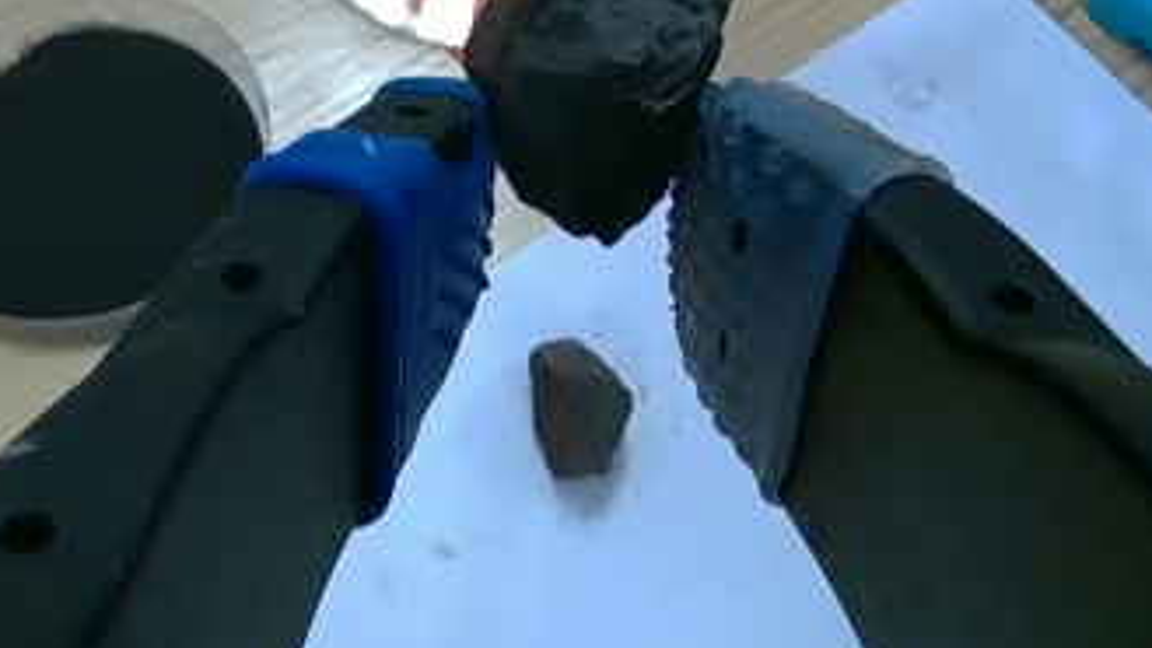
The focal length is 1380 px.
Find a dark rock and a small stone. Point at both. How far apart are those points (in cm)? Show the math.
Dark rock: pixel (597, 78), depth ~ 13.3 cm
Small stone: pixel (576, 404), depth ~ 26.6 cm
Difference across the image ~ 5.9 cm
Depth difference = 26.6 - 13.3 = 13.3 cm
Distance = sqrt(difference across the image**2 + depth difference**2) = sqrt(5.9**2 + 13.3**2) = 14.5 cm
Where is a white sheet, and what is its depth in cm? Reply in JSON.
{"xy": [502, 614], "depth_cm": 26.1}
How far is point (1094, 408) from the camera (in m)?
0.086
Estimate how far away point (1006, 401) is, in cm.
9.3
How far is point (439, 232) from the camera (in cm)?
12.7
